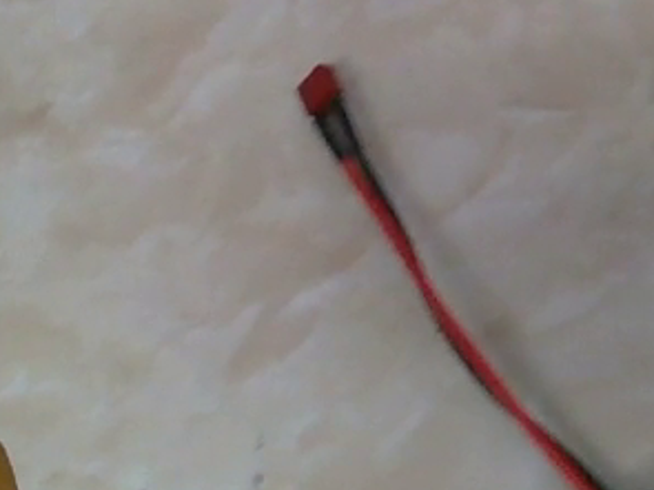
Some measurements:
point column 176, row 417 z-depth: 10 inches
point column 566, row 92 z-depth: 10 inches
point column 21, row 18 z-depth: 12 inches
point column 610, row 389 z-depth: 9 inches
point column 1, row 176 z-depth: 12 inches
point column 528, row 380 z-depth: 9 inches
point column 96, row 371 depth: 10 inches
